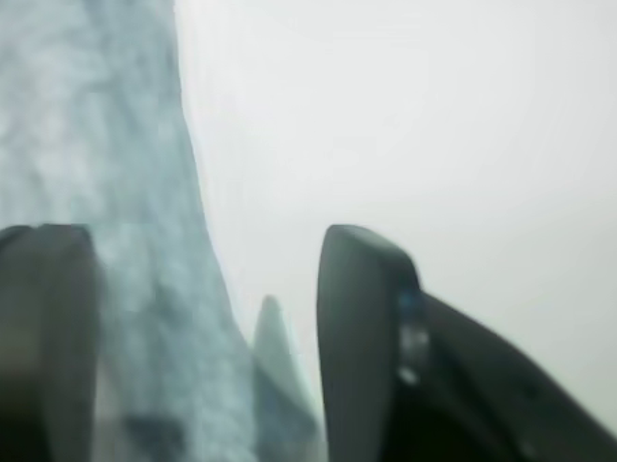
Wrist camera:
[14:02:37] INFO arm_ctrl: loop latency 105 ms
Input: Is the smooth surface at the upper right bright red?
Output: No, it's white.
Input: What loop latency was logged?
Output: 105 ms
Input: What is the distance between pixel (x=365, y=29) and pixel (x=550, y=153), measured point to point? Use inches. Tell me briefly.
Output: Straight line: 2in.
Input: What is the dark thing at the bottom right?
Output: A gripper finger.
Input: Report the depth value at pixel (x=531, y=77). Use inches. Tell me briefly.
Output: Approximately 7in.
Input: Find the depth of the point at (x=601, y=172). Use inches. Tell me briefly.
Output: Roughly 7in.
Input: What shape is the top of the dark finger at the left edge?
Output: Its top is blunt, with a rounded corner.
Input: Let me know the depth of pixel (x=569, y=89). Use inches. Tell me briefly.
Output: Roughly 7in from the viewpoint.
